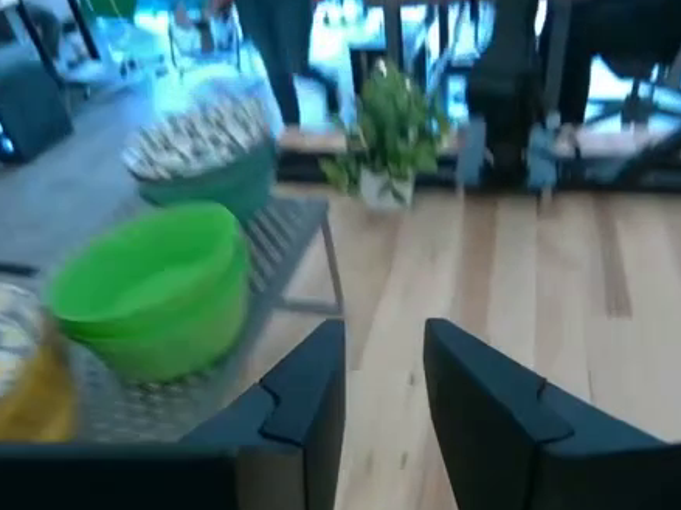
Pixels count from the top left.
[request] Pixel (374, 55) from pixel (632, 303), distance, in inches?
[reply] about 79.9 in
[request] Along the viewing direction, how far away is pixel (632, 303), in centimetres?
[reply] about 47.9 cm
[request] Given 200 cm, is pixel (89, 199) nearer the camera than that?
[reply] no
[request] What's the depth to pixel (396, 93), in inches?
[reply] about 22.2 in
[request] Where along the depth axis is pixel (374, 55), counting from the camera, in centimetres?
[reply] about 226.8 cm
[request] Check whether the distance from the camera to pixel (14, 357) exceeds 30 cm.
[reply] no
